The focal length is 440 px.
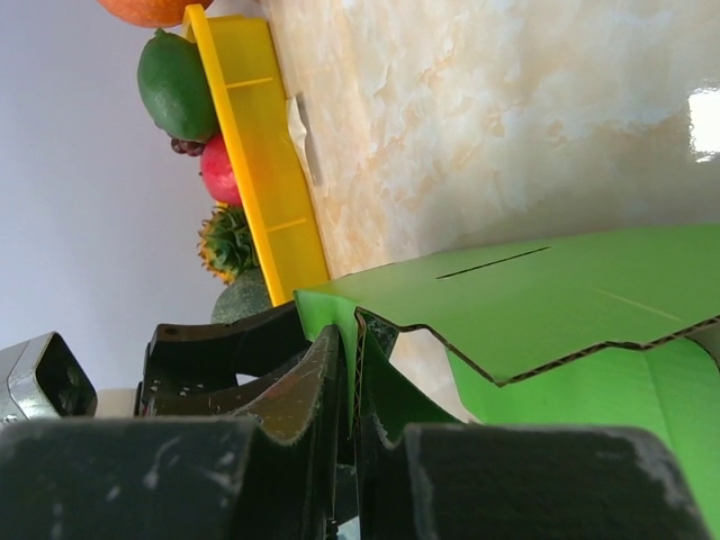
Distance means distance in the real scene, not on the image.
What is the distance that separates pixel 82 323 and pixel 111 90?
13.18 inches

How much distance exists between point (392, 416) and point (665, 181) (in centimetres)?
10.1

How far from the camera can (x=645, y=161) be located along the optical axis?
121 millimetres

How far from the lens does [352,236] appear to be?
13.72 inches

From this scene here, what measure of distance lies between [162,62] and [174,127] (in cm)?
5.0

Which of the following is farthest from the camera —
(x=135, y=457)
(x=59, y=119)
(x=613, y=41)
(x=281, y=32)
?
(x=59, y=119)

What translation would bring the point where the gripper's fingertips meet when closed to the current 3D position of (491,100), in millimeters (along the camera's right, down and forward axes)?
(54, -86, 18)

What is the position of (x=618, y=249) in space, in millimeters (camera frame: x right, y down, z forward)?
(71, -7, 120)

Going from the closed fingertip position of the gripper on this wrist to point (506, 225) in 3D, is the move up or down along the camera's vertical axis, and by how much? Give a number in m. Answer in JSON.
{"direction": "up", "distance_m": 0.040}

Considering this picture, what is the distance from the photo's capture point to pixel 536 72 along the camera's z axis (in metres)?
0.144

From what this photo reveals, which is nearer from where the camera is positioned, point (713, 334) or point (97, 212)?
point (713, 334)

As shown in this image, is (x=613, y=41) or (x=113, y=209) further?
(x=113, y=209)

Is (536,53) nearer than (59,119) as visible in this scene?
Yes

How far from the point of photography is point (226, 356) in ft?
0.804

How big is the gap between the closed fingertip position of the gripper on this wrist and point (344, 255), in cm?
23.5

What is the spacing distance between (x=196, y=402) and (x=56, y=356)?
68mm

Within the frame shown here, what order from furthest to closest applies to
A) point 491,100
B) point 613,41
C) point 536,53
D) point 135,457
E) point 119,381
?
point 119,381, point 491,100, point 536,53, point 613,41, point 135,457

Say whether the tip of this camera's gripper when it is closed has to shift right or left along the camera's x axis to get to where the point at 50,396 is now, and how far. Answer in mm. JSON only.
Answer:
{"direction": "left", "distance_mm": 122}

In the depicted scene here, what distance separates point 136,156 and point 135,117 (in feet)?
0.180

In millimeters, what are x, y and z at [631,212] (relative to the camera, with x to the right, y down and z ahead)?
(80, -18, 129)

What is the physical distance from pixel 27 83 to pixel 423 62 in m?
0.618

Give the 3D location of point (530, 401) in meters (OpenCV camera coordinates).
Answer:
(0.078, 0.058, 0.200)

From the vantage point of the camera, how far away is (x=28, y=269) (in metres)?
0.603

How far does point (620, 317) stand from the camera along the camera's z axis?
0.270 ft

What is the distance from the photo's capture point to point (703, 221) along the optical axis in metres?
0.112

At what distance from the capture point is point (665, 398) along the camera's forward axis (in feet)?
0.438

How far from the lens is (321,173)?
367mm
